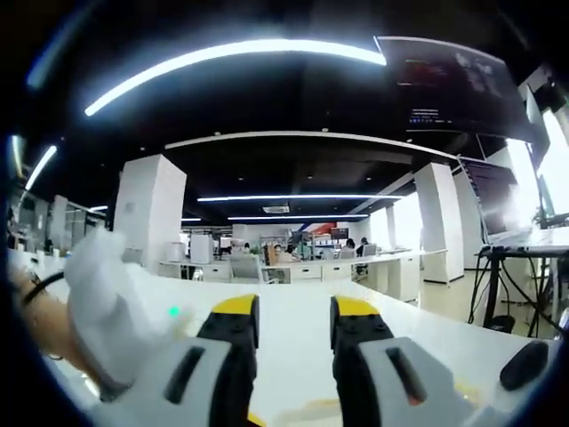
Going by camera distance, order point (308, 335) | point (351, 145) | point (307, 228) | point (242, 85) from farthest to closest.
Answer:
point (307, 228) → point (351, 145) → point (242, 85) → point (308, 335)

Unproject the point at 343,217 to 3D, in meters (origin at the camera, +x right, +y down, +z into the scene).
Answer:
(1.318, 0.038, 5.038)

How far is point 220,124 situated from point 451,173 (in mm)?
4727

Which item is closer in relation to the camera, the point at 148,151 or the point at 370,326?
the point at 370,326

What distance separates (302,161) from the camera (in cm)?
355.0

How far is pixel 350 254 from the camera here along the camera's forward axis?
13.280 feet

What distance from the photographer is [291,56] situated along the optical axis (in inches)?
58.34

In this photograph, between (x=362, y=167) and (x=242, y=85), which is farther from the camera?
(x=362, y=167)

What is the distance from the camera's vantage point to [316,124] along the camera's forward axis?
8.528 feet

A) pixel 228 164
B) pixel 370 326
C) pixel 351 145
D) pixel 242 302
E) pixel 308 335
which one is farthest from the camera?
pixel 228 164

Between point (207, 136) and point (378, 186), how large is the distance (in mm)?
4266

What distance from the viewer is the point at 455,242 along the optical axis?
270.9 centimetres

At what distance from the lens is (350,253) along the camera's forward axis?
405.4cm

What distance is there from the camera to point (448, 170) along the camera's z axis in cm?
309.1

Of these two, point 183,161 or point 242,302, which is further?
point 183,161

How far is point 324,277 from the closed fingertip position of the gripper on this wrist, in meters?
2.275

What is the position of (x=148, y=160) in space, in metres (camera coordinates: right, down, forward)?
(-2.646, -0.996, 2.474)

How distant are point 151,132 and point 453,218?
5842 mm

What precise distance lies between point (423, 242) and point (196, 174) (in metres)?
5.263

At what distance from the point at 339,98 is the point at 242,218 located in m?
3.697

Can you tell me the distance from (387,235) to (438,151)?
9.453 feet

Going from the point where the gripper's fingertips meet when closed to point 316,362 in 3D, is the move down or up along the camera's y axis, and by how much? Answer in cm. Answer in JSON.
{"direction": "down", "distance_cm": 17.9}

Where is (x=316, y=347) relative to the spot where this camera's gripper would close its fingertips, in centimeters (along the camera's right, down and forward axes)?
(2.8, 18.9, 15.7)

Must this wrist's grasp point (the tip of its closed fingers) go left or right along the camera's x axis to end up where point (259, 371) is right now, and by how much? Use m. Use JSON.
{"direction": "left", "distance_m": 0.066}

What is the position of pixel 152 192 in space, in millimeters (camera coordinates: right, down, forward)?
(-2314, -380, 2363)

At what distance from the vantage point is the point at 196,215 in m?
4.747

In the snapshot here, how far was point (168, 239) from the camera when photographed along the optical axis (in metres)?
2.772
